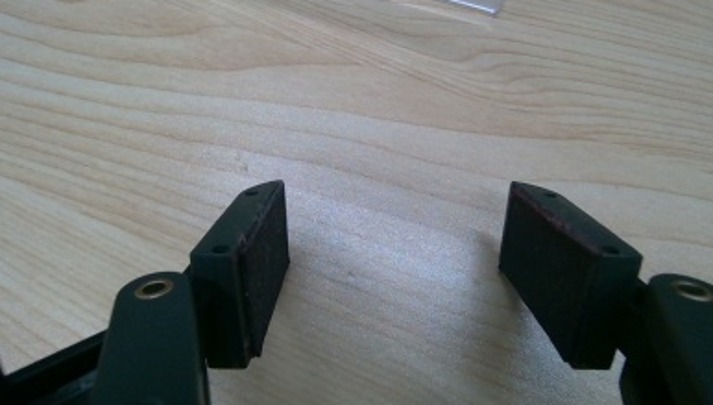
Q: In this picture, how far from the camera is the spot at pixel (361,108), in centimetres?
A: ~13.1 cm.
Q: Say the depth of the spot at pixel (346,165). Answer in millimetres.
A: ~121 mm.
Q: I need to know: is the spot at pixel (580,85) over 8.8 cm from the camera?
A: Yep.
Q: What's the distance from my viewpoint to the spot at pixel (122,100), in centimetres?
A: ~13.3 cm.
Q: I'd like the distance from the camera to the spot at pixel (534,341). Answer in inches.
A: ~3.8 in.
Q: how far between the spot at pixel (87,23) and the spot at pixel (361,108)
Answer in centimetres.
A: ~11.3 cm.
